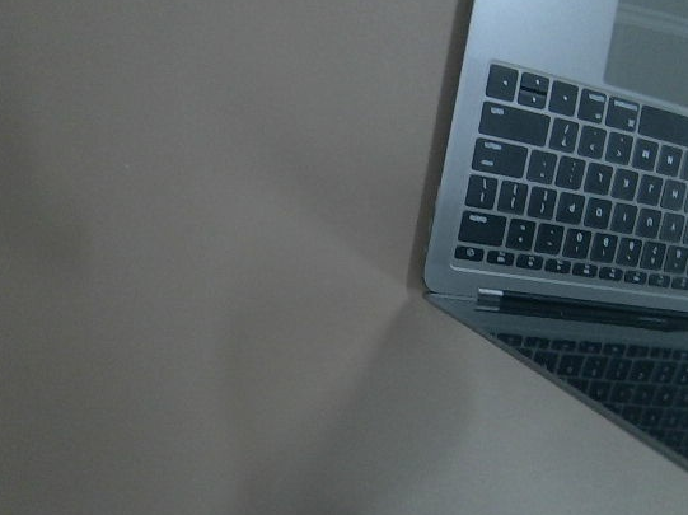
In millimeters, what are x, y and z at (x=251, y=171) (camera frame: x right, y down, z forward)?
(-42, -39, 269)

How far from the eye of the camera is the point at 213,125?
0.855 ft

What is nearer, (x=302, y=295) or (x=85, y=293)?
(x=85, y=293)

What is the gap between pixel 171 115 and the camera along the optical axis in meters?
0.254

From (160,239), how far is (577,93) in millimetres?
226

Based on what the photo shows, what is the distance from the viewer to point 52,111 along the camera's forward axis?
238 millimetres

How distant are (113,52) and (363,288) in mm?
154

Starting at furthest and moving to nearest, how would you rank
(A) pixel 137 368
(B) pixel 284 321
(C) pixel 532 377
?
1. (C) pixel 532 377
2. (B) pixel 284 321
3. (A) pixel 137 368

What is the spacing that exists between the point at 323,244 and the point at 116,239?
0.308ft

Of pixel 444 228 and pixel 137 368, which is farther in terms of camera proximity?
pixel 444 228

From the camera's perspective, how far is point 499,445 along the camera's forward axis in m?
0.342

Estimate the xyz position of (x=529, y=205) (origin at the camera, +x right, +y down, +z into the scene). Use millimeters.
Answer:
(98, -28, 314)

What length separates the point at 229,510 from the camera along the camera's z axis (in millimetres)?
290

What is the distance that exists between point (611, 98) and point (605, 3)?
0.162 ft

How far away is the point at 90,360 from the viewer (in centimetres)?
25.7

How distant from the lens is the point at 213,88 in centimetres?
25.8

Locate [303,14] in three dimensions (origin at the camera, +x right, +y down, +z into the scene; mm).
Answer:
(-18, -110, 267)

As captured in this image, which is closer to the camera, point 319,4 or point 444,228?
point 319,4

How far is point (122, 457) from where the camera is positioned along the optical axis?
268mm

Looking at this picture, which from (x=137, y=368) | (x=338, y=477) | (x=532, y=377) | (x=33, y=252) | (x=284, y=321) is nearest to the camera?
(x=33, y=252)

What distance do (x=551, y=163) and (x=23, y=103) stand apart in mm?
251

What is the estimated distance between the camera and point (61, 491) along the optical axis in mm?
261

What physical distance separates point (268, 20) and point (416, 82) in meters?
0.077
